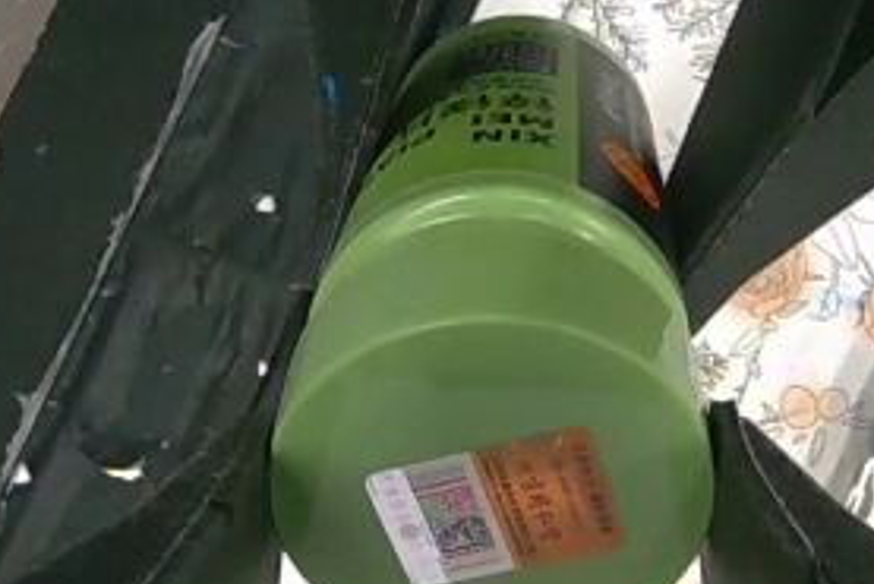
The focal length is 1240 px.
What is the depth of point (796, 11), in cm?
18.4
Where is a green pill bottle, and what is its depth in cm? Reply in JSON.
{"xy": [493, 471], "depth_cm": 13.5}
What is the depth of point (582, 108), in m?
0.18
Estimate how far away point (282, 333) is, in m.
0.39
